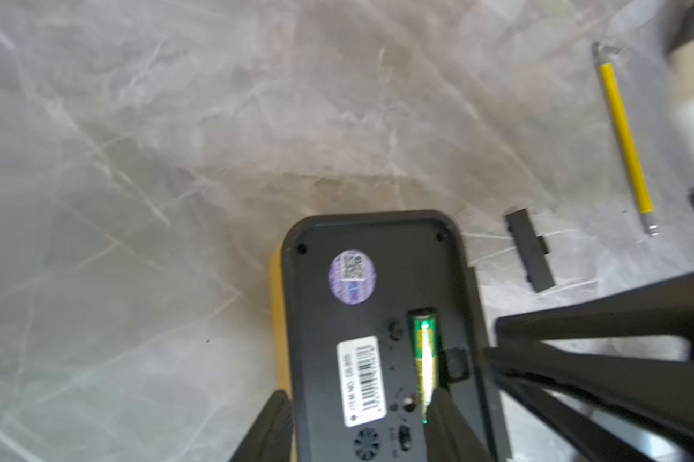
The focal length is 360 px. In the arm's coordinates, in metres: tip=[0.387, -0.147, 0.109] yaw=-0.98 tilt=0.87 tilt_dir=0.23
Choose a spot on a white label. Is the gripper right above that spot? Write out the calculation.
White label: pixel (362, 385)
Going straight down, the gripper lands at: (300, 387)
Offset right in the image ≈ 0.027 m
Offset up in the image ≈ 0.000 m
Image right, in the arm's axes = (cos(yaw), sin(yaw)) = (cos(-0.98), sin(-0.98)) = (0.557, -0.830)
Image up, in the arm's axes = (-sin(yaw), cos(yaw)) = (0.830, 0.557)
Move = offset right · image right + offset up · image up = 0.027 · (0.557, -0.830) + 0.000 · (0.830, 0.557) = (0.015, -0.022) m
New position = tip + move = (0.387, -0.147) + (0.015, -0.022) = (0.402, -0.169) m
Distance to move = √(0.015² + (-0.022)²) = 0.027 m
Lined up (within 0.02 m)? 0.027 ≥ 0.02, so no
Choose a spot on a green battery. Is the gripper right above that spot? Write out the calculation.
Green battery: pixel (422, 323)
Going straight down, the gripper lands at: (300, 387)
Offset right in the image ≈ 0.058 m
Offset up in the image ≈ 0.025 m
Image right, in the arm's axes = (cos(yaw), sin(yaw)) = (cos(-0.98), sin(-0.98)) = (0.557, -0.830)
Image up, in the arm's axes = (-sin(yaw), cos(yaw)) = (0.830, 0.557)
Move = offset right · image right + offset up · image up = 0.058 · (0.557, -0.830) + 0.025 · (0.830, 0.557) = (0.053, -0.034) m
New position = tip + move = (0.387, -0.147) + (0.053, -0.034) = (0.440, -0.181) m
Distance to move = √(0.053² + (-0.034)²) = 0.063 m
Lined up (within 0.02 m)? 0.063 ≥ 0.02, so no
